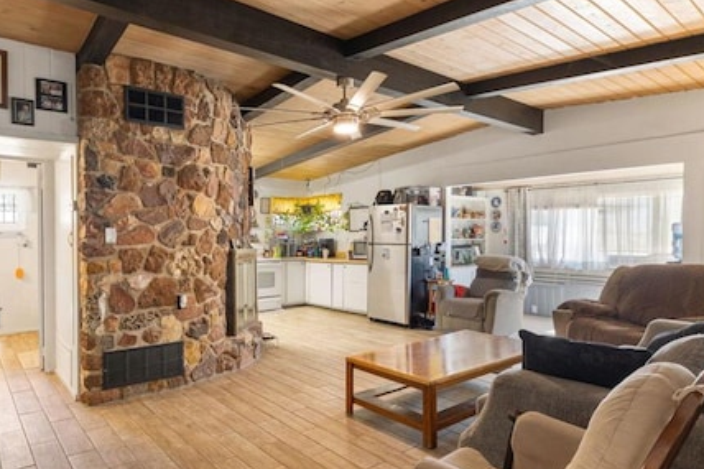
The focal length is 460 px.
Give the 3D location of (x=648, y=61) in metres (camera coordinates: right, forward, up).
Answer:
(2.21, 3.71, 1.31)

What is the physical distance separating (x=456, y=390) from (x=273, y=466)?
1847mm

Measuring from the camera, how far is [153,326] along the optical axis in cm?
362

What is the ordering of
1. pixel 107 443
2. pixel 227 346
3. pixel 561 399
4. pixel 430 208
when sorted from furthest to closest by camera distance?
pixel 430 208
pixel 227 346
pixel 107 443
pixel 561 399

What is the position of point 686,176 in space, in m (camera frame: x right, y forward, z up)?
(3.23, 4.87, 0.57)

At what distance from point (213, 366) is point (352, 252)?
163 inches

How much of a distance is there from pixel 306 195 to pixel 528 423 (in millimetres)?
7168

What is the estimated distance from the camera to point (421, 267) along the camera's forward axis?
6.51m

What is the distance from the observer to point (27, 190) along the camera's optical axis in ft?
17.7

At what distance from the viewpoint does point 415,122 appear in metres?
5.73

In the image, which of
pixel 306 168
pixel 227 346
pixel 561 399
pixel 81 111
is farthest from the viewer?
pixel 306 168

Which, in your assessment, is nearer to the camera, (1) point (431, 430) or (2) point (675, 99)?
(1) point (431, 430)

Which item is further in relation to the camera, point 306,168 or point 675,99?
point 306,168

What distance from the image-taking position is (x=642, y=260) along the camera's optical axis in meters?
6.31

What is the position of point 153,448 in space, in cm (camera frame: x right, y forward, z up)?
(-123, 269, -132)

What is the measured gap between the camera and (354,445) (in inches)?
112

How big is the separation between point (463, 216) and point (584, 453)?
20.6 feet

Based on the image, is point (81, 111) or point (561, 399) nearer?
point (561, 399)

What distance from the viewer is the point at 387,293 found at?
6.60 m

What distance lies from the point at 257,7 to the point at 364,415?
9.38 feet

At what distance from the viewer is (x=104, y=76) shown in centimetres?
331

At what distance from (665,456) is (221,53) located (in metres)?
3.57

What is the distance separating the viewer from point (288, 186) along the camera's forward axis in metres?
8.49
